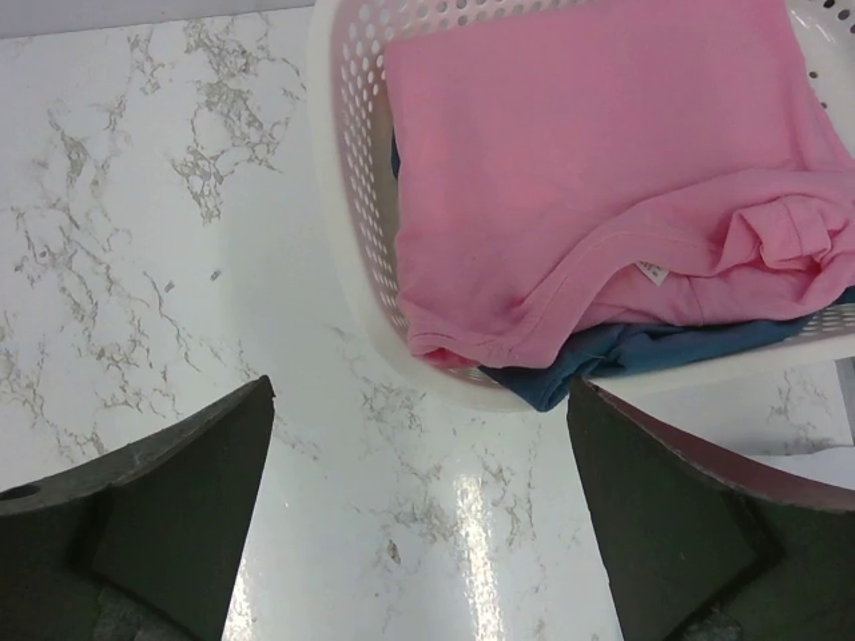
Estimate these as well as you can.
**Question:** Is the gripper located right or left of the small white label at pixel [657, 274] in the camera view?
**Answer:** left

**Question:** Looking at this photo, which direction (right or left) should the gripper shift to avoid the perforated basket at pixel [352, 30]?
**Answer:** right

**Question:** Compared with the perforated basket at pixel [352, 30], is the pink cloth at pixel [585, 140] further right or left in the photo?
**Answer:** right

